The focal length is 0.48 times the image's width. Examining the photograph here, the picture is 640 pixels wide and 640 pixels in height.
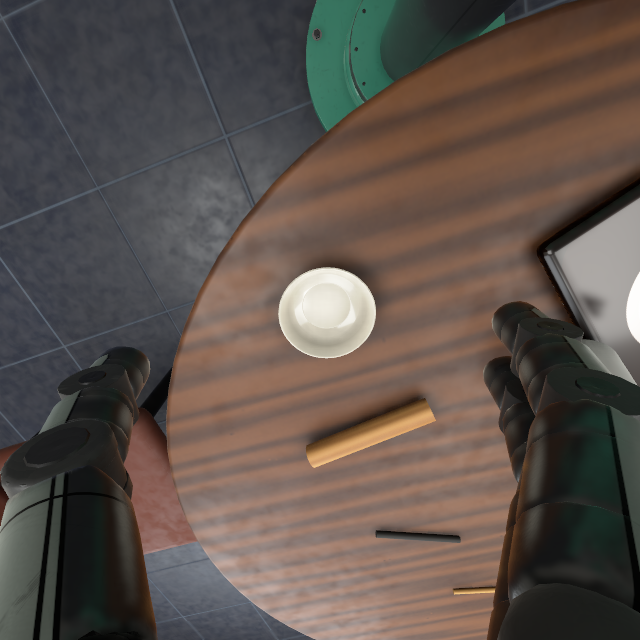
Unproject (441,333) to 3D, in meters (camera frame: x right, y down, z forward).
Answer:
(0.170, 0.019, 0.453)

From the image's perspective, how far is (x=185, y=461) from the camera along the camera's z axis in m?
0.541

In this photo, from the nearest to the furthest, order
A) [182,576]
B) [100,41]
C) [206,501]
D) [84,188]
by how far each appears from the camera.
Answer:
[206,501], [100,41], [84,188], [182,576]

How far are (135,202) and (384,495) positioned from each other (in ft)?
3.648

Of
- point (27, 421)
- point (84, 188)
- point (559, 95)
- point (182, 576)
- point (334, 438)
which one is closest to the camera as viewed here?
point (559, 95)

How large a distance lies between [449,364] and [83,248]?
1.232 meters

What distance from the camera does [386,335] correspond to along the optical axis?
45.4 centimetres

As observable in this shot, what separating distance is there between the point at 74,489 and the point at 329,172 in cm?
37.6

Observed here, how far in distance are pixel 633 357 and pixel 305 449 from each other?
1.597ft

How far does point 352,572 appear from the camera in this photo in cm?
65.9

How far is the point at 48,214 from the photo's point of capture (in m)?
1.071

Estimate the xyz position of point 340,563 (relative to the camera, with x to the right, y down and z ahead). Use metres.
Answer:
(0.041, 0.488, 0.647)

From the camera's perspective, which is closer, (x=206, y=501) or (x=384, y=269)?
(x=384, y=269)

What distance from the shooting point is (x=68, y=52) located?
2.972ft

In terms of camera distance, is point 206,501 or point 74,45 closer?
point 206,501

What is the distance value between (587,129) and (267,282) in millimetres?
405

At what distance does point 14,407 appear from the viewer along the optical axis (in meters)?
1.367

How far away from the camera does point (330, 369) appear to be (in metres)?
0.474

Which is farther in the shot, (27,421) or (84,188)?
(27,421)

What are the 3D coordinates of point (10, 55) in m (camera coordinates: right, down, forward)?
(-0.869, -0.742, 0.907)

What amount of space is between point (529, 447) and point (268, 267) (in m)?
0.379

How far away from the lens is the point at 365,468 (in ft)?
1.804

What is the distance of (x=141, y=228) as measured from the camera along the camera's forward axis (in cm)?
109.0
